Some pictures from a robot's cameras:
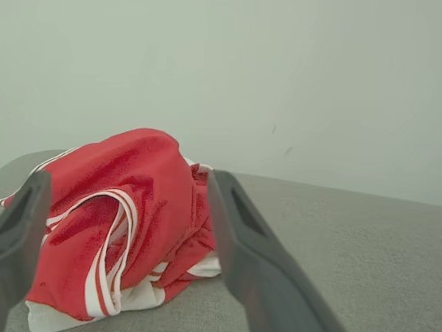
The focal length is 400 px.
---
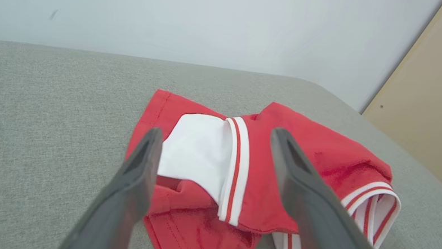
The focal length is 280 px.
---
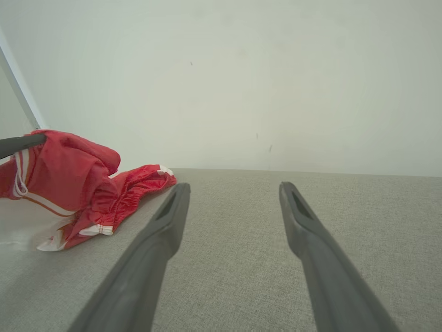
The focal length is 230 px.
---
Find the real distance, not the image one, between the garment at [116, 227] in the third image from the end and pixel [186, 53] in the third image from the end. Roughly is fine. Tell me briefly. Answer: Somewhere around 44cm.
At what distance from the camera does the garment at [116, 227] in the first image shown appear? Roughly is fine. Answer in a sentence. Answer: The camera is 25cm from the garment at [116, 227] in the first image shown.
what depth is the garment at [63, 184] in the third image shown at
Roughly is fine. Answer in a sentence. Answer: It's roughly 32cm from the lens.
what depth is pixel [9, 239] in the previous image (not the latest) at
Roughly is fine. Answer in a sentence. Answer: I'd estimate 16cm.
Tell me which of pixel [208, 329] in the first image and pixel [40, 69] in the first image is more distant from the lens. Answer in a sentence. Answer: Pixel [40, 69] in the first image, it's more distant.
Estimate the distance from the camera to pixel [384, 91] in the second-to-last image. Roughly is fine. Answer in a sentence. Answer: I'd estimate 110cm.
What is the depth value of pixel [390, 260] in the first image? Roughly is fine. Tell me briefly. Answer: Roughly 42cm.
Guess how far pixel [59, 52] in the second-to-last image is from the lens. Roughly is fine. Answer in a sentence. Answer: I'd estimate 36cm.
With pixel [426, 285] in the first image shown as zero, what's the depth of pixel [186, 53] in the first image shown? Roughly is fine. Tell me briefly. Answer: Around 24cm, I think.
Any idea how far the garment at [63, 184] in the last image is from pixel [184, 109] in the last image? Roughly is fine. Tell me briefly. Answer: About 40cm apart.
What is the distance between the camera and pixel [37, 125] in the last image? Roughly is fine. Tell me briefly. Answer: About 109cm from the camera.
